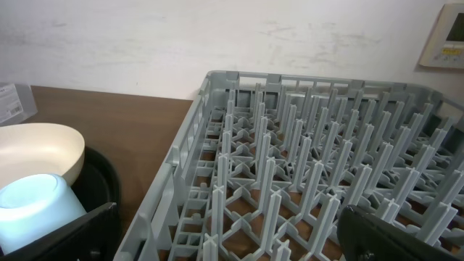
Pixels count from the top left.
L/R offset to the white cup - Left: 165mm
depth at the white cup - 202mm
